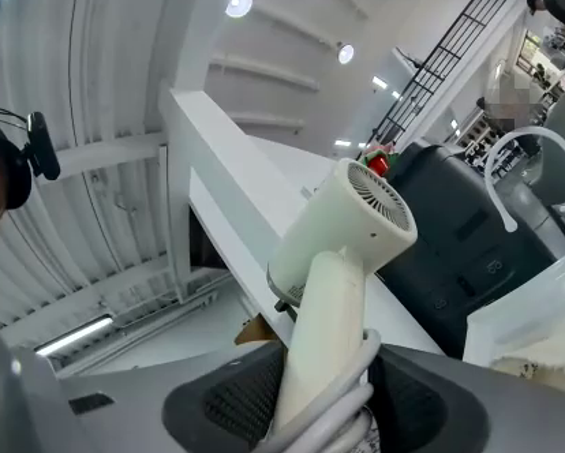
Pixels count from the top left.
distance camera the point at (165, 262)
Maybe 298.2 cm.
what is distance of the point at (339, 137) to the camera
The depth is 624.6 cm.
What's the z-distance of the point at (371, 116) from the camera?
584.0 cm or so.
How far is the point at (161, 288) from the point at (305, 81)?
Best guess: 571.9 cm.
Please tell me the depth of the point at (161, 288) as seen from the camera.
349.2 cm or so.
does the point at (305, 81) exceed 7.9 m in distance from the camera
No.
